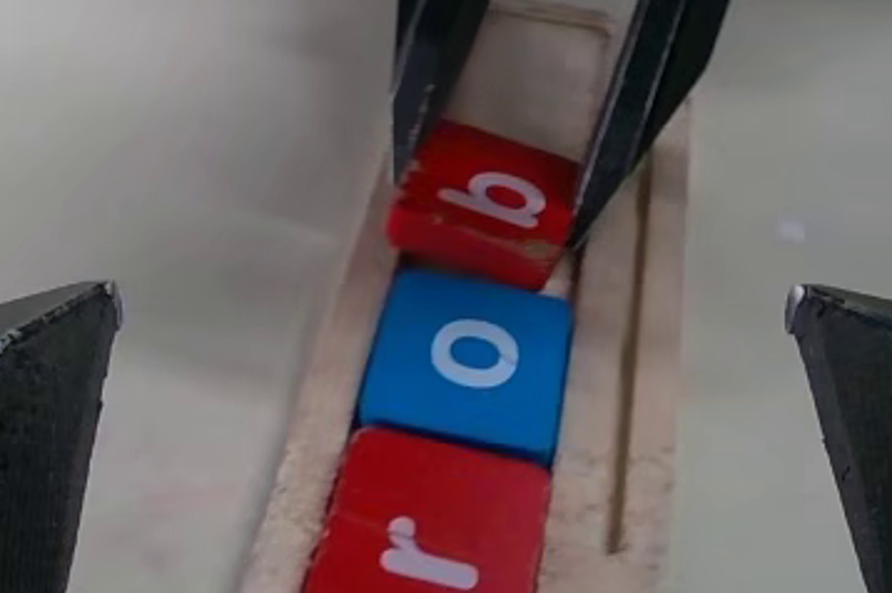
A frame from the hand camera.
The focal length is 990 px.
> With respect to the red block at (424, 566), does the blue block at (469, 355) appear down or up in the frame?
up
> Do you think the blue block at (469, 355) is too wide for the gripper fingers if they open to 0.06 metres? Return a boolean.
false
